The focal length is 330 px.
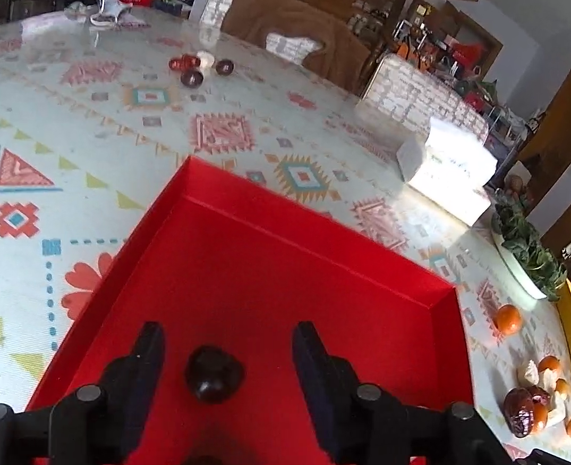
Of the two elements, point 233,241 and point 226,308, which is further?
point 233,241

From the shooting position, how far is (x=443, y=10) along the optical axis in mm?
3229

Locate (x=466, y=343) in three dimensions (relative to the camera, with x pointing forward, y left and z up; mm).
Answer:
(205, -136, -78)

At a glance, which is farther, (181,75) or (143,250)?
(181,75)

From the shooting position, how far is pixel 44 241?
0.499ft

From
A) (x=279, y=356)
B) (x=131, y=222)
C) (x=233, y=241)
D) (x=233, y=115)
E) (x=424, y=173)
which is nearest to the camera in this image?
(x=279, y=356)

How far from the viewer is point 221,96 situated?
372mm

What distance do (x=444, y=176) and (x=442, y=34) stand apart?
3.163m

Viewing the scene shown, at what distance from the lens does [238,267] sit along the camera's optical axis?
0.202 metres

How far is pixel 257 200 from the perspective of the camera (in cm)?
21.8

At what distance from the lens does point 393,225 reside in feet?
1.097

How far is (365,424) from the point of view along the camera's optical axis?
2.86 inches

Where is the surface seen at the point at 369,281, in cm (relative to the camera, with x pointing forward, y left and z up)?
(24.8, -6.7, -3.7)

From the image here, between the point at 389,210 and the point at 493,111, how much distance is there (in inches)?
160.86

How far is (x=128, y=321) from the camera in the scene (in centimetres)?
14.5

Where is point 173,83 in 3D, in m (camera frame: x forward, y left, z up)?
(0.350, 0.129, 0.182)

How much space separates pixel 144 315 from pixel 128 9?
0.709 meters

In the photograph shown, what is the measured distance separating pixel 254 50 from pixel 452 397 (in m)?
0.668

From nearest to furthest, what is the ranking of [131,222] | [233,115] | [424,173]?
[131,222] → [233,115] → [424,173]

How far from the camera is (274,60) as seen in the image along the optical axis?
604mm

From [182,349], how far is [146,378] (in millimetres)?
70

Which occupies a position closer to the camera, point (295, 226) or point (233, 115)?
point (295, 226)

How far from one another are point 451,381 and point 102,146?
0.322 m
